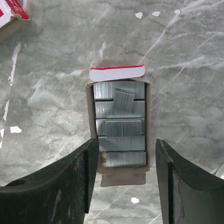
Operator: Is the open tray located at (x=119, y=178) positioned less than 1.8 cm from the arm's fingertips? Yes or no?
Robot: no
